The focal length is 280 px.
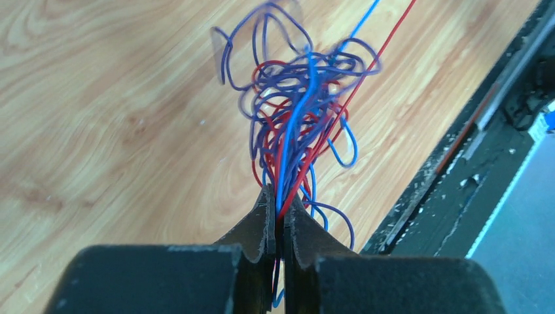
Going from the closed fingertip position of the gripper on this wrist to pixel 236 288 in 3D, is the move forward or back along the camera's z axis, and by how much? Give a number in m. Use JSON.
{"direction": "back", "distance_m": 0.118}

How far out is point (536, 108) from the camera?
438mm

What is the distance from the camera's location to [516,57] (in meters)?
0.43

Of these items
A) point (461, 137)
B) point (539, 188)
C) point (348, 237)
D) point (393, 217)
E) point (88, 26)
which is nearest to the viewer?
point (88, 26)

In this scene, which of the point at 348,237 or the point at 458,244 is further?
the point at 458,244

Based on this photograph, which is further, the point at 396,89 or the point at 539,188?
the point at 539,188

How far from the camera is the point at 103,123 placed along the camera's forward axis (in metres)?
0.23

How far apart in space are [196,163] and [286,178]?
160 millimetres

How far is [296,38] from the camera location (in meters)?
0.29

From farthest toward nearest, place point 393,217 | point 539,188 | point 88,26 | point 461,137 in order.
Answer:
point 539,188
point 461,137
point 393,217
point 88,26

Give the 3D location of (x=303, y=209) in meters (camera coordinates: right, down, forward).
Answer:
(0.008, 0.019, 0.110)

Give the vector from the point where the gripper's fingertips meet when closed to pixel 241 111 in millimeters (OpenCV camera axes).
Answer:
(-39, -64, 124)

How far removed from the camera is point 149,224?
0.25 metres

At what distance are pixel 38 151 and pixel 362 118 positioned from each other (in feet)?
1.01

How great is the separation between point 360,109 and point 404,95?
0.226 feet

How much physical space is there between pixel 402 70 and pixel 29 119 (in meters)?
0.38

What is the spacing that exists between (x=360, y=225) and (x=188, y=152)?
216 mm

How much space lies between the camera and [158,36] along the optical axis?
0.24 m

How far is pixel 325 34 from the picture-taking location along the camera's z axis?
12.01 inches

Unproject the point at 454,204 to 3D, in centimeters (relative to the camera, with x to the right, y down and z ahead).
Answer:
(24.2, 6.3, 39.5)

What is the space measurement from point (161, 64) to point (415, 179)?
328 mm

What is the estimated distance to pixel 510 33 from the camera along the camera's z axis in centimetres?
42.3

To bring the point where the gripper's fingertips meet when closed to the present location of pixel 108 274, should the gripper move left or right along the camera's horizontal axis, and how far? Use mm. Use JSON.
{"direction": "left", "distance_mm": 18}

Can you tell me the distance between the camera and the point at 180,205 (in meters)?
0.26

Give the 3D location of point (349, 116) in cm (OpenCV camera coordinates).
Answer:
(7.7, -4.9, 32.4)

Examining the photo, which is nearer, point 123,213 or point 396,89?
point 123,213

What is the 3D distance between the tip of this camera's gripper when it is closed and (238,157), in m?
0.14
